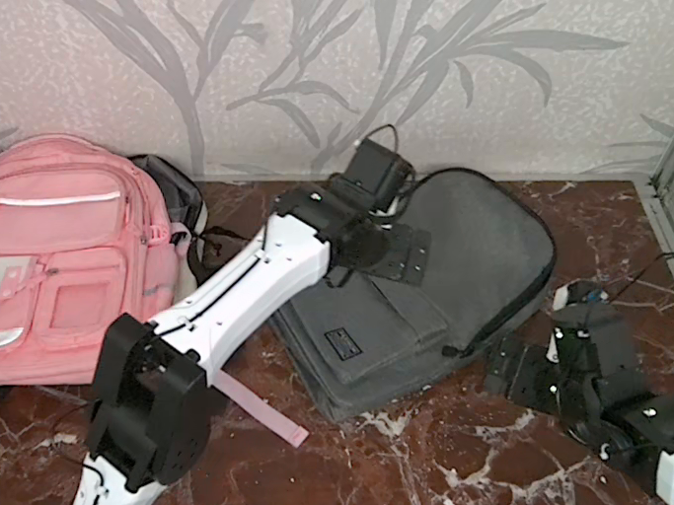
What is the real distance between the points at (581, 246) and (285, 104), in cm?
52.5
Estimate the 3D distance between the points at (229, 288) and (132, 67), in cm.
60.5
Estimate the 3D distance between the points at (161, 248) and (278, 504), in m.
0.40
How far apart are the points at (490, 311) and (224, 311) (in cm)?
49.3
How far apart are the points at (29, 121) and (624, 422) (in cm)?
97.5
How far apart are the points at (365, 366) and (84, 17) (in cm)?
63.1
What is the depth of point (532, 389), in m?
0.77
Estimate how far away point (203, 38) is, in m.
1.07
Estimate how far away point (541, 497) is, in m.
0.89
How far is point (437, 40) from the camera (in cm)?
108.3
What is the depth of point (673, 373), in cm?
99.9
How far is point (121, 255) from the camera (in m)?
1.03
